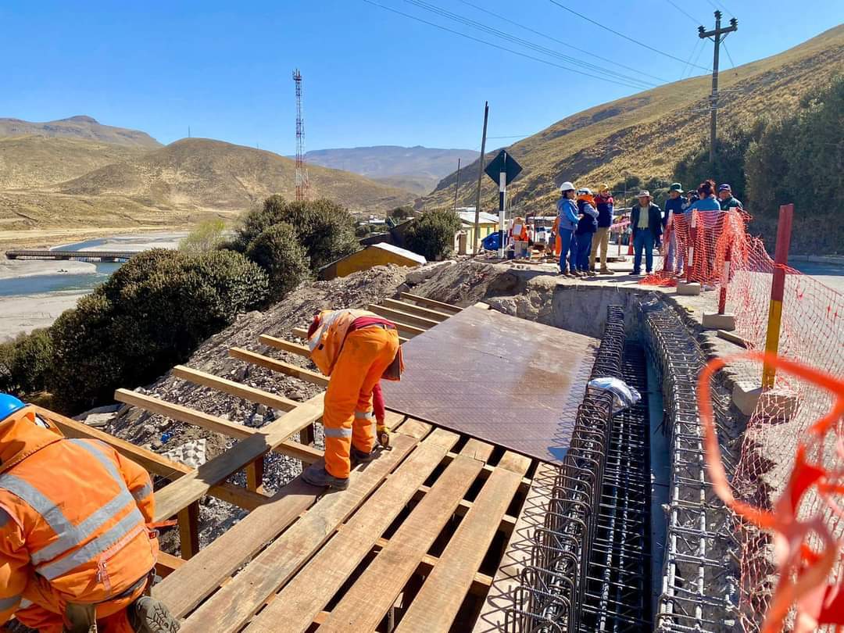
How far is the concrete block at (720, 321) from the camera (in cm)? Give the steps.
Endpoints: (701, 320), (735, 322)
Real span ≈ 39.6 cm
Apparent span = sqrt((735 - 701)^2 + (322 - 320)^2) = 34 px
Focal length ≈ 550 px
Distance = focal length * real span / apparent span = 550 * 39.6 / 34 = 640.6 cm
